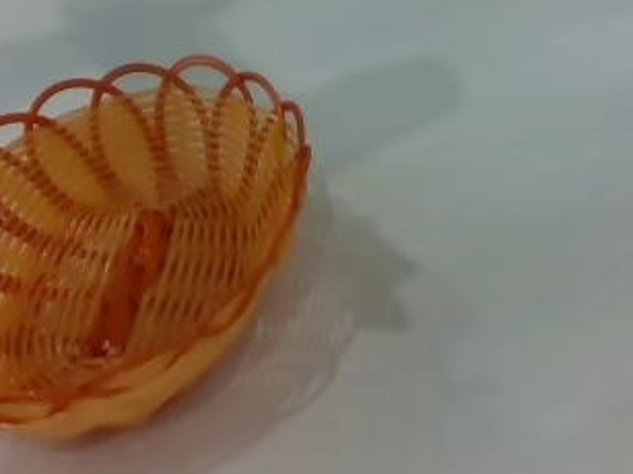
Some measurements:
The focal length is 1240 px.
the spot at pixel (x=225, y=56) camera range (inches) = 24.6
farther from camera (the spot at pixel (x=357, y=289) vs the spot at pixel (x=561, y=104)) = spot at pixel (x=561, y=104)
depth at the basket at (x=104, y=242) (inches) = 19.1
